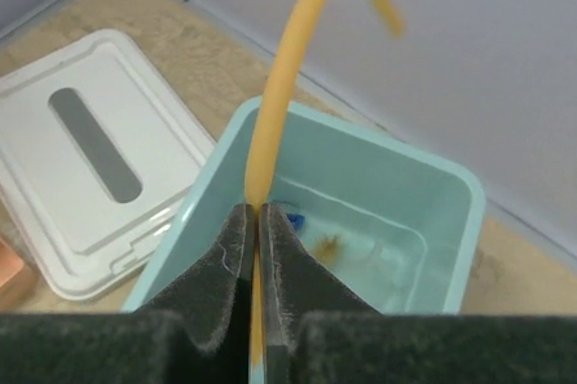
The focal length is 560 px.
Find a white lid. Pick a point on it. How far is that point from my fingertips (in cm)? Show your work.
Where the fingertips would meet: pixel (256, 214), depth ≈ 15.0 cm
White lid: pixel (89, 141), depth ≈ 60.2 cm
Ahead = object depth − fingertip depth = 60.2 − 15.0 = 45.2 cm
Right of the fingertips ≈ -18.4 cm
Down from the fingertips ≈ -3.2 cm
Total distance = √(ahead² + right² + down²) = √(45.2² + (-18.4)² + (-3.2)²) = 48.9 cm
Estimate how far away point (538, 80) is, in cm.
47.3
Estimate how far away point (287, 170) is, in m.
0.536
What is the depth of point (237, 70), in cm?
67.9
